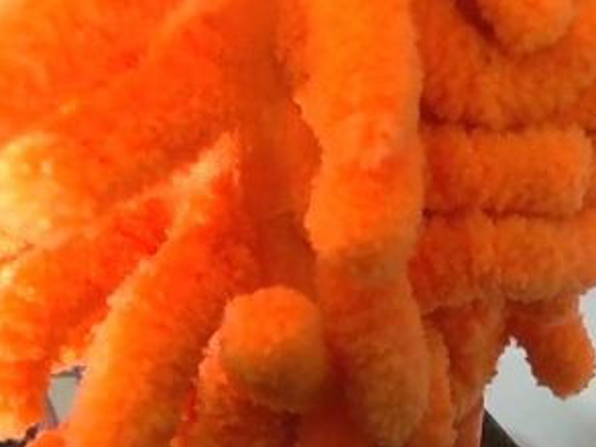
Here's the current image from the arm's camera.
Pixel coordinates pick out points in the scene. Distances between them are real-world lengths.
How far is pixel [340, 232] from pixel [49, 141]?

2.3 cm.

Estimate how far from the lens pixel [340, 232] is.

6.3 cm.

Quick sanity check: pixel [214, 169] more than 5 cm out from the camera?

Yep.

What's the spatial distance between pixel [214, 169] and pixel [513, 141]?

2.8 cm.

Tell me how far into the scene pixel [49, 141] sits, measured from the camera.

6.4 cm.

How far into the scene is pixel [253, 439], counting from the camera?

7.1 cm.

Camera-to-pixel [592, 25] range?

7.3 cm.

